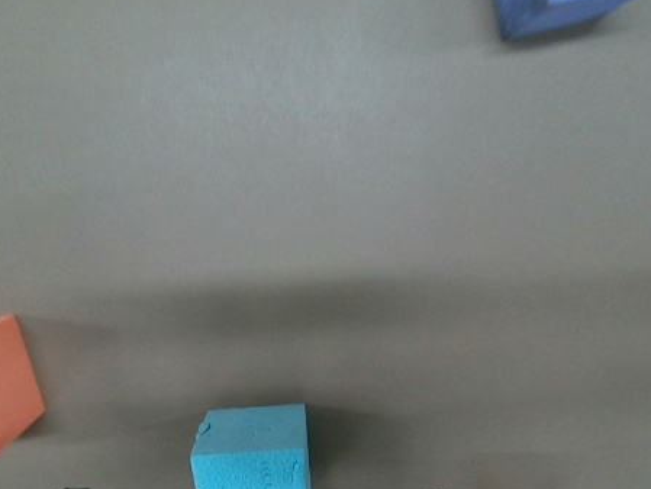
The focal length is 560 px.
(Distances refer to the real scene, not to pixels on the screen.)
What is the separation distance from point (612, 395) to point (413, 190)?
0.177 metres

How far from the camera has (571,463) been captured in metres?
0.348

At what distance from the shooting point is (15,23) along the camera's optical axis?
0.989 ft

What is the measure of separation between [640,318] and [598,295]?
0.030m

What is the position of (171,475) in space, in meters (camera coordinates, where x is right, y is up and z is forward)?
(-0.095, -0.143, 0.333)

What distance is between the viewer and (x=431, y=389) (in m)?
0.337

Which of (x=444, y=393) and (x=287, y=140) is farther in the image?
(x=444, y=393)

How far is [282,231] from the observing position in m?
0.322

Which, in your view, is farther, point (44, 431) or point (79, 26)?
point (44, 431)

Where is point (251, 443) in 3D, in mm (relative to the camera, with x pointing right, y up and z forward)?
(-38, -103, 281)

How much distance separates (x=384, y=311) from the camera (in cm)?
33.1

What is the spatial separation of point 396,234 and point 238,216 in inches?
3.57

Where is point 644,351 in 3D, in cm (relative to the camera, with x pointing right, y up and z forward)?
(19.2, -6.5, 34.3)

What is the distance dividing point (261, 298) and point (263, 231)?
39 millimetres

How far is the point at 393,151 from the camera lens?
0.321 m

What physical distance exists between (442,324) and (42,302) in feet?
0.772

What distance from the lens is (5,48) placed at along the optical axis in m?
0.302

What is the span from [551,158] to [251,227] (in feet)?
0.569

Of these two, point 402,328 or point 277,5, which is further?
point 402,328

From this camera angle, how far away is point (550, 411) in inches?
13.53

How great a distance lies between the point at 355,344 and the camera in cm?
33.2
